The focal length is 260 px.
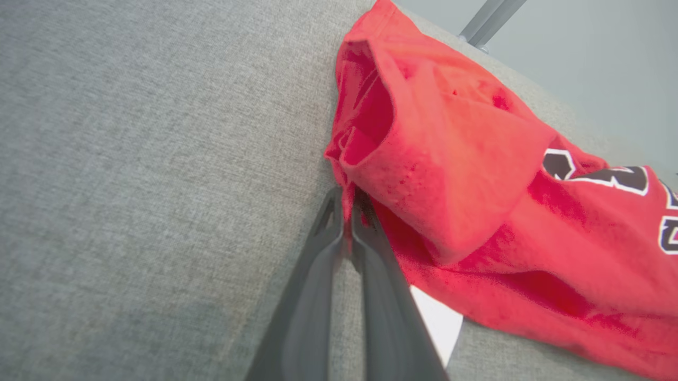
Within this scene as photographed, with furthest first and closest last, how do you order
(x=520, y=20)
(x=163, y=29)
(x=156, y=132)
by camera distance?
1. (x=520, y=20)
2. (x=163, y=29)
3. (x=156, y=132)

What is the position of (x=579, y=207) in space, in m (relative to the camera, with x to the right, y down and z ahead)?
(0.127, 0.013, 0.133)

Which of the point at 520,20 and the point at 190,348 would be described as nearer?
the point at 190,348

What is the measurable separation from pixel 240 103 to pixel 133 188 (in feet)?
0.183

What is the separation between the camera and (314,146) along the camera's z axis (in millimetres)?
123

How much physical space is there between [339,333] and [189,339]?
50 millimetres

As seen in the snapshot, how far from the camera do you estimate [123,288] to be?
79 mm

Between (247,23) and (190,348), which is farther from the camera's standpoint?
(247,23)

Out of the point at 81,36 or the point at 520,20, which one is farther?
the point at 520,20

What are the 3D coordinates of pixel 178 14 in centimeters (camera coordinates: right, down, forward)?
(-8.5, -8.8, 13.1)

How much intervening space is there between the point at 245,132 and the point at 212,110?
0.017 m

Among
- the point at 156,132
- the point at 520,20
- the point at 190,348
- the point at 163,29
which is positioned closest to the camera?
the point at 190,348

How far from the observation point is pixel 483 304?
115mm

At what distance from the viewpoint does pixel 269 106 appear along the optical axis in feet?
0.409

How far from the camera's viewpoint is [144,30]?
119 mm

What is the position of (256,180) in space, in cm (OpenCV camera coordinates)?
(-3.5, -0.1, 10.7)

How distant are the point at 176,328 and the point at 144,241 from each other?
31 millimetres

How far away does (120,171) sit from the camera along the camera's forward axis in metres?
0.091

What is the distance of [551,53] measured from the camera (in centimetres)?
54.5

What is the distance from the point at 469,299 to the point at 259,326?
8.9cm

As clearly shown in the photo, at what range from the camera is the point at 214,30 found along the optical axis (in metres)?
0.134

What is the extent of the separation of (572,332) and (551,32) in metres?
0.633

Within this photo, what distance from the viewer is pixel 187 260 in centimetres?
8.8
